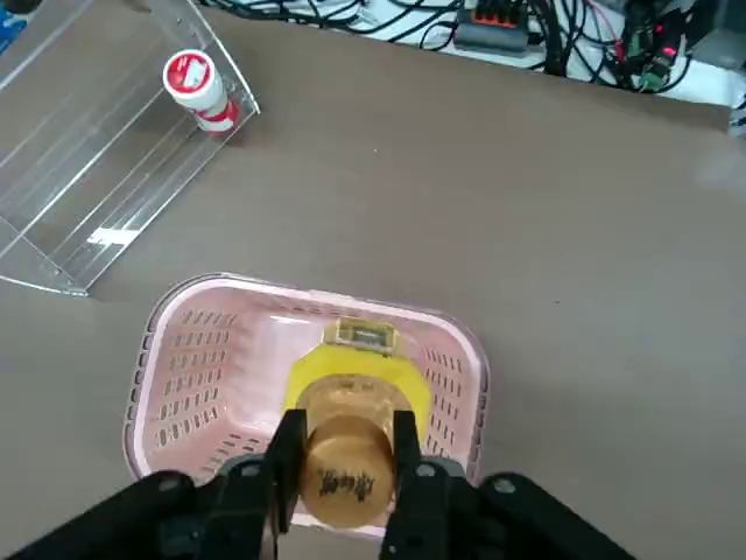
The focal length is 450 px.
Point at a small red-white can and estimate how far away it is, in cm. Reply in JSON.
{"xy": [192, 81], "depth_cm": 45.5}
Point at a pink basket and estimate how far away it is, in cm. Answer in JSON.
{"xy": [224, 341], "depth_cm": 52.5}
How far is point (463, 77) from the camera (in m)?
0.593
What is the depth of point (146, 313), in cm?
55.3
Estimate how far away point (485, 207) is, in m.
0.582
